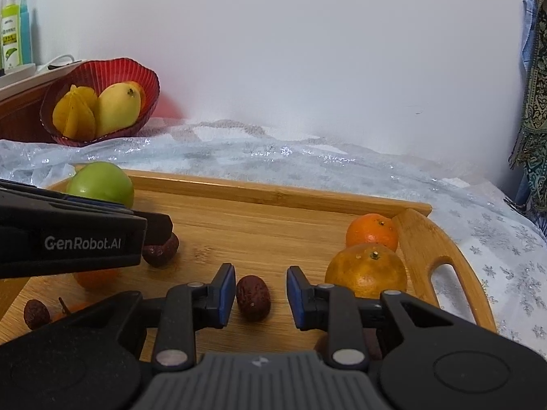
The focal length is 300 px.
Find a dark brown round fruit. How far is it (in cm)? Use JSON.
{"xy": [252, 293], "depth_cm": 17.9}
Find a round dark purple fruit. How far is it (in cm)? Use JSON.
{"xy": [157, 254], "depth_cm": 20.5}
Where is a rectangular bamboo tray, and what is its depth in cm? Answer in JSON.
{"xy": [263, 229], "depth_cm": 25.8}
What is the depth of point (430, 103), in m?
0.49
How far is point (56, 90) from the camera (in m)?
0.44
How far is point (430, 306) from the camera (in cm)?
7.8
